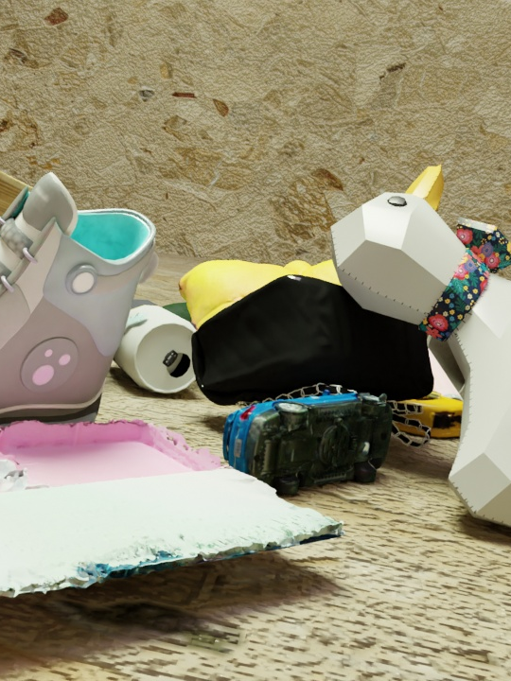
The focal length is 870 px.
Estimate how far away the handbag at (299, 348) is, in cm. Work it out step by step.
Opposite edges: (192, 342), (424, 336)
Actual size: about 16.6 cm
Apparent size = sqrt((424 - 192)^2 + (342 - 336)^2) = 232 px
Depth = focal length * actual size / apparent size = 870 * 16.6 / 232 = 62.3 cm
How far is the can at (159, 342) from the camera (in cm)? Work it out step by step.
Opposite edges: (154, 304), (154, 392)
Actual size: about 7.4 cm
Apparent size = 392 - 304 = 88 px
Depth = focal length * actual size / apparent size = 870 * 7.4 / 88 = 73.2 cm
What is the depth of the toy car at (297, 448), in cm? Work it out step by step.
Opposite edges: (223, 454), (392, 428)
Actual size: about 10.1 cm
Apparent size = sqrt((392 - 223)^2 + (454 - 428)^2) = 171 px
Depth = focal length * actual size / apparent size = 870 * 10.1 / 171 = 51.4 cm
